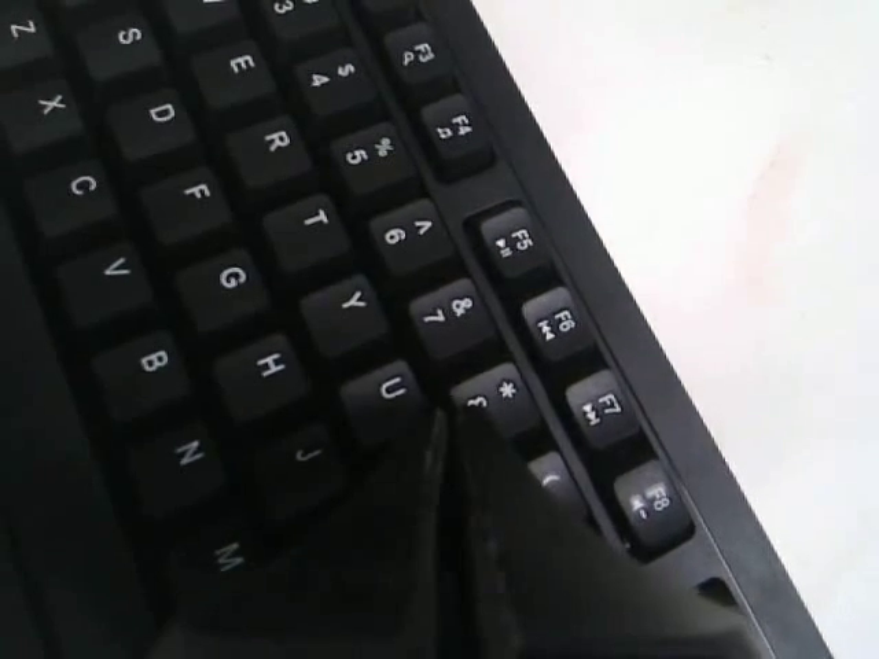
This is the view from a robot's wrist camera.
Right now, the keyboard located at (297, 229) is 2 inches from the gripper tips.
